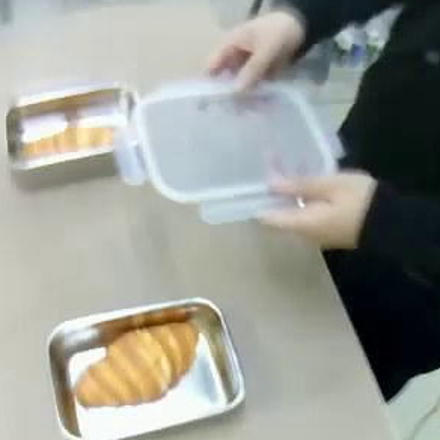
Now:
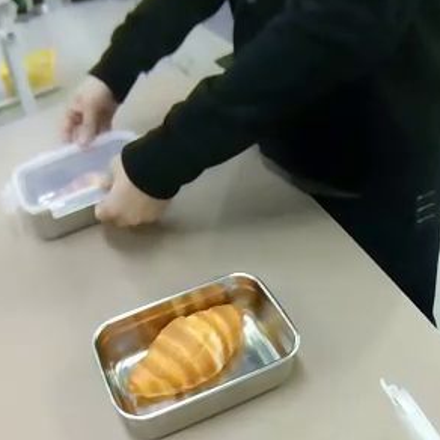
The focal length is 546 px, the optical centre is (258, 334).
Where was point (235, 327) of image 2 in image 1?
[187, 350]
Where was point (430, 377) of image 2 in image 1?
out of view
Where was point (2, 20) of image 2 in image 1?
out of view
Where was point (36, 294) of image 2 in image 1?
[3, 253]
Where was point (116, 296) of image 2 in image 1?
[82, 276]
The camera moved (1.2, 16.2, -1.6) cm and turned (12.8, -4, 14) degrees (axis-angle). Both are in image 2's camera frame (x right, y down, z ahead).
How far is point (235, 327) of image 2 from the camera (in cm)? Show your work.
Same point in image 1: (187, 350)
Lens distortion: small
With the camera's turn undone = (187, 350) rotated by (-12.8, 4, -14) degrees = (245, 486)
Parallax in y = 486 − 327 = 159 px
Pixels from centre = 486 − 334 = 152 px
Depth = (focal length × move down − pixels from centre × move ahead) / parallax = (546 × 16.2 − 152 × (-1.6)) / 159 = (8845.2 − (-243.2)) / 159 = 9088.4 / 159 = 57.2 cm
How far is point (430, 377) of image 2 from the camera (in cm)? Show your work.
Same point in image 1: out of view, so can't triangulate
Depth ≈ 54.4 cm
